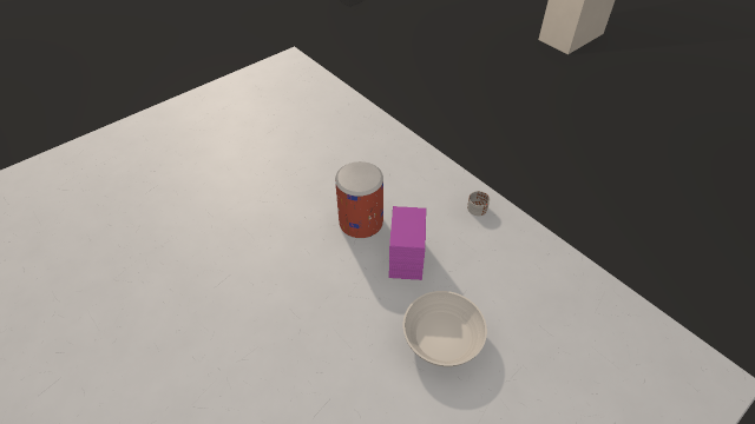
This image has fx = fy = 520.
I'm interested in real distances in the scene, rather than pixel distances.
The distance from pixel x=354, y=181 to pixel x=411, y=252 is 13.9 cm.
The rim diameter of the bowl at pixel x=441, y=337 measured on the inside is 10.9 cm.
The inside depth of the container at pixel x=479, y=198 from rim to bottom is 1.9 cm.
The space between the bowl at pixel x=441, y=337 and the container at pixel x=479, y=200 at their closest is 18.3 cm.
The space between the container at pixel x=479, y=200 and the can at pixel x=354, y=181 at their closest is 14.7 cm.
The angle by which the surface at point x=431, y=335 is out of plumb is 90 deg.
